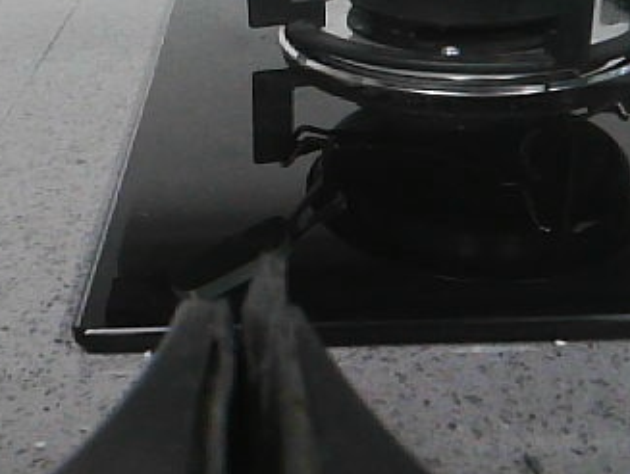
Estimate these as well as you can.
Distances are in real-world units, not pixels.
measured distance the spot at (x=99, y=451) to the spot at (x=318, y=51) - 13.5 inches
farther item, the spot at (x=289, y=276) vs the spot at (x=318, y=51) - The spot at (x=318, y=51)
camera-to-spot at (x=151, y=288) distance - 10.6 inches
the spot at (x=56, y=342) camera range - 9.9 inches
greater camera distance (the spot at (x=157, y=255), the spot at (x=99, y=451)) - The spot at (x=157, y=255)
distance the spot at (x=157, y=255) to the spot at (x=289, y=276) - 1.7 inches
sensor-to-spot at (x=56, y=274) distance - 11.1 inches
